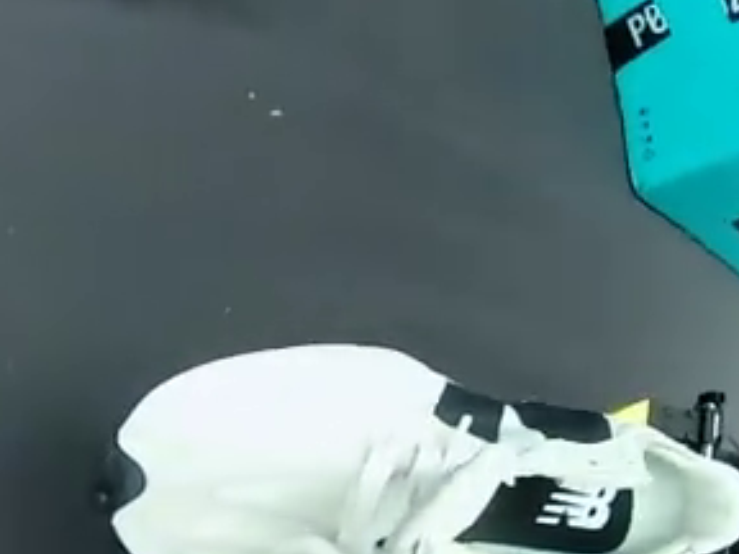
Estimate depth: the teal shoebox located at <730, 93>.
13.0 inches.

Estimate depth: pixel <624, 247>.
15.1 inches.

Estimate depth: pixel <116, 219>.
8.2 inches.

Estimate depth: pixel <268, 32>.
10.6 inches.

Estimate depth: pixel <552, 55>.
15.7 inches.

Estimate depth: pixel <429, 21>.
13.1 inches.

